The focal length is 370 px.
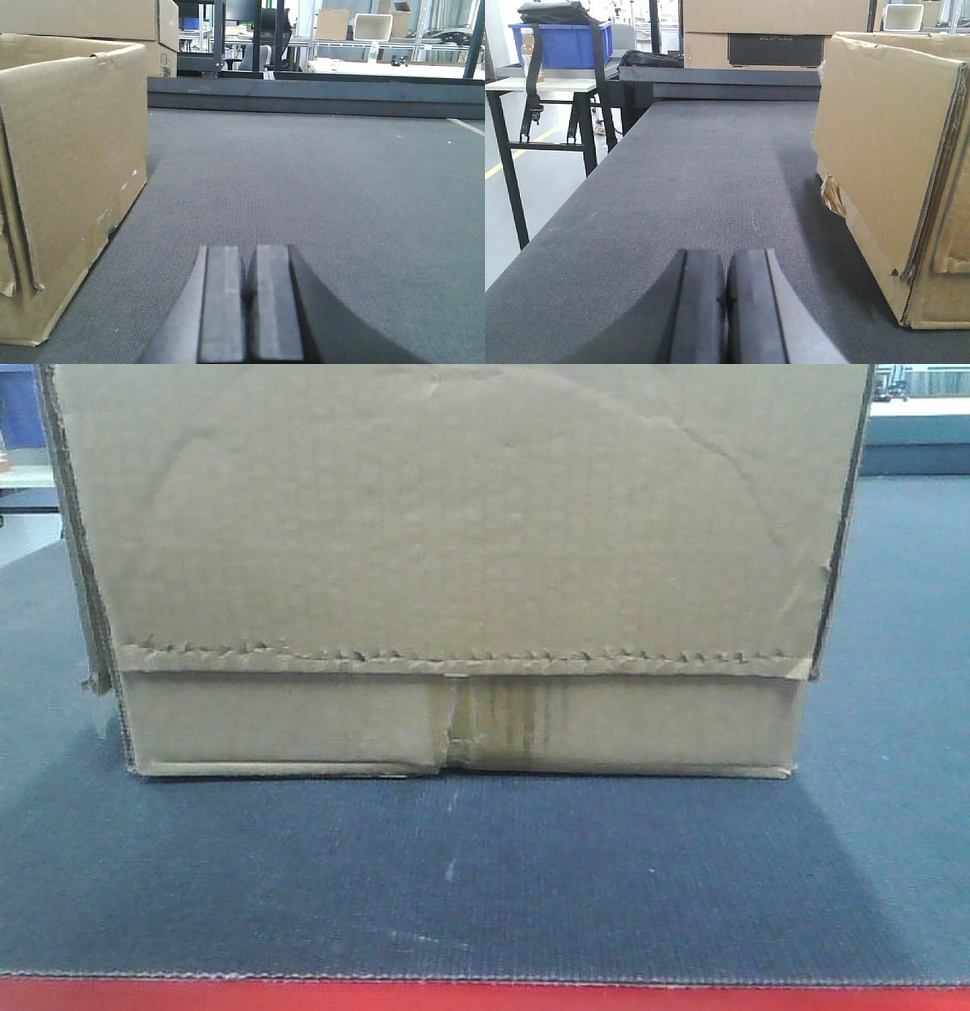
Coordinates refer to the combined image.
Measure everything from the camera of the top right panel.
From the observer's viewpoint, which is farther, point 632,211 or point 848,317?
point 632,211

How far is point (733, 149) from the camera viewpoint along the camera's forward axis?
658 millimetres

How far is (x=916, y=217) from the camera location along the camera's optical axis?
10.18 inches

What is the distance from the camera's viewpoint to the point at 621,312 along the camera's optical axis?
0.999 ft

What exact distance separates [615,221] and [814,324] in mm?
388

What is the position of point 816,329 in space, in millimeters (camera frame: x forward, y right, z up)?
(72, 19, -31)

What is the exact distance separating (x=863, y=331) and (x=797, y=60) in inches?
30.56

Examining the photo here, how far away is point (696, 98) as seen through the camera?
38.06 inches

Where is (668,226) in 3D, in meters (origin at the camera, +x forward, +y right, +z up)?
(0.426, -0.057, -0.070)

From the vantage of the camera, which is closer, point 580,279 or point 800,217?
point 580,279

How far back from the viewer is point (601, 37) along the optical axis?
132.2cm

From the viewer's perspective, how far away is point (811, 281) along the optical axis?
34.5 centimetres

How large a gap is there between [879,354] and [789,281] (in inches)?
3.64

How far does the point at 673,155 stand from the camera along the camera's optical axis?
63.0 cm

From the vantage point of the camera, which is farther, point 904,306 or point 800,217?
point 800,217

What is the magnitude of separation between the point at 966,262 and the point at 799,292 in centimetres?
13.1

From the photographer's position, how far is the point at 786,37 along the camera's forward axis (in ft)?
3.059
